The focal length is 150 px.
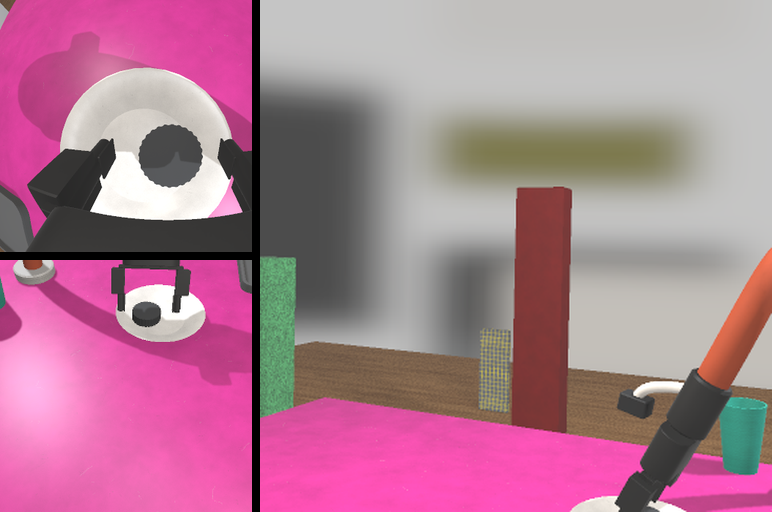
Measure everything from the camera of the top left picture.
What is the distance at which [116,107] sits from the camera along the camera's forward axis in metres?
0.16

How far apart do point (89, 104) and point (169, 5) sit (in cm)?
17.8

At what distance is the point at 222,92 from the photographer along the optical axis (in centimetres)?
13.9

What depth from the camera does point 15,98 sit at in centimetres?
21.0

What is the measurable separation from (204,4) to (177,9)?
47 millimetres

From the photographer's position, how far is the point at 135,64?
166mm

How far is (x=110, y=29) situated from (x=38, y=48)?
0.13 meters

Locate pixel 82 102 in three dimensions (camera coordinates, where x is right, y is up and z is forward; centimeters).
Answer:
(-4.5, 2.2, 15.3)

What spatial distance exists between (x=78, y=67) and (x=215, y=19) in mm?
198

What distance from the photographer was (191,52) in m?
0.15

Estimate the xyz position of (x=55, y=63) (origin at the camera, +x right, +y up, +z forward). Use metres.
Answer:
(-0.107, 0.085, 0.196)

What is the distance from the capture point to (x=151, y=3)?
0.572 feet

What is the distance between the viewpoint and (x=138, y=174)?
147 millimetres

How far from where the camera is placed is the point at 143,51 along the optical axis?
6.53 inches

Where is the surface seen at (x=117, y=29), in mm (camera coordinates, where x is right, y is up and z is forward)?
(-18, 128, 179)

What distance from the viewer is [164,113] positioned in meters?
0.15
